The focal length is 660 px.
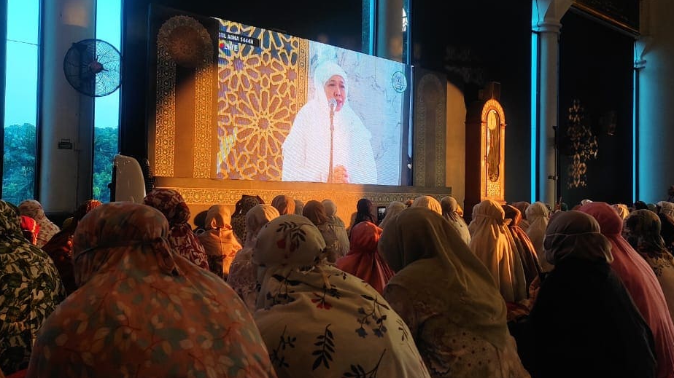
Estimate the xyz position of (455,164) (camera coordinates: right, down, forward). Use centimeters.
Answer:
(148, -31, 819)

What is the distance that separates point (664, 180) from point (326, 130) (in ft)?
25.8

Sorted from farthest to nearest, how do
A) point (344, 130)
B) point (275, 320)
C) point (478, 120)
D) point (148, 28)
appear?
point (478, 120) → point (344, 130) → point (148, 28) → point (275, 320)

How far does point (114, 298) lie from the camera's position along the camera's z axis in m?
1.06

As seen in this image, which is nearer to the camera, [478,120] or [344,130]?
[344,130]

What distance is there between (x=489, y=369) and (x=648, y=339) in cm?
84

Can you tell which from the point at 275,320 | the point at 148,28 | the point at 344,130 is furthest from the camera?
the point at 344,130

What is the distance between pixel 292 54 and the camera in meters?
6.16

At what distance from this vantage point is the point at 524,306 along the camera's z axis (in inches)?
145

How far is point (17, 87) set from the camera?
496cm

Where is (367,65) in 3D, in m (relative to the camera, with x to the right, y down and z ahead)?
(0.32, -1.30, 6.90)

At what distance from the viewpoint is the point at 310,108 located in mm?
6329

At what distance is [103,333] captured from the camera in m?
1.02

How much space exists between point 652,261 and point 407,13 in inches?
217

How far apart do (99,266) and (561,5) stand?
974 cm

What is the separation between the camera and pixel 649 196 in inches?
470

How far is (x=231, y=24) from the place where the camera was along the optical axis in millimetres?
5655

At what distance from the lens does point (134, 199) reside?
461 cm

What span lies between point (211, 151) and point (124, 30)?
3.99 ft

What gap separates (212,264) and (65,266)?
3.55ft

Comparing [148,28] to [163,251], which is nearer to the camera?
[163,251]

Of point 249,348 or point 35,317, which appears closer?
point 249,348

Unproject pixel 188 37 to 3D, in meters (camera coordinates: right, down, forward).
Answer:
(-1.19, -1.22, 5.30)
